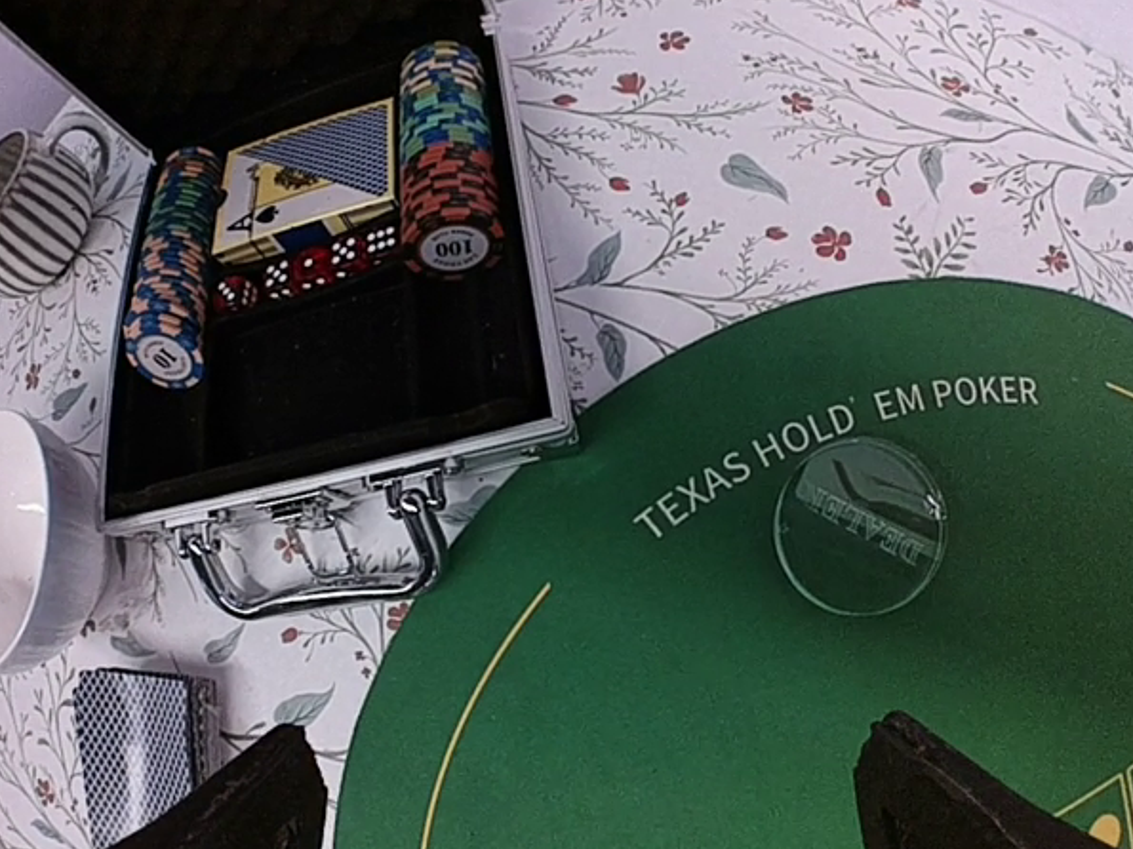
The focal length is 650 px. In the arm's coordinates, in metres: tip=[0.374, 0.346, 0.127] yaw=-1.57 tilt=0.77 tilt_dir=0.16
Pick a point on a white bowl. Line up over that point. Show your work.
White bowl: pixel (35, 617)
Going straight down, the gripper lands at: (641, 699)
Gap right in the picture ≈ -0.219 m
Gap up in the picture ≈ 0.013 m
Picture right, in the arm's axes = (cos(yaw), sin(yaw)) = (cos(-1.57), sin(-1.57)) = (0.001, -1.000)
Picture up, in the arm's axes = (-sin(yaw), cos(yaw)) = (1.000, 0.001)
Move = gap right × picture right + gap up × picture up = -0.219 × (0.001, -1.000) + 0.013 × (1.000, 0.001) = (0.013, 0.219) m
Goal = tip + move = (0.374, 0.346) + (0.013, 0.219) = (0.387, 0.565) m
Distance to move = √(0.013² + 0.219²) = 0.219 m
Lined up before moving (within 0.02 m)? 0.219 ≥ 0.02, so no
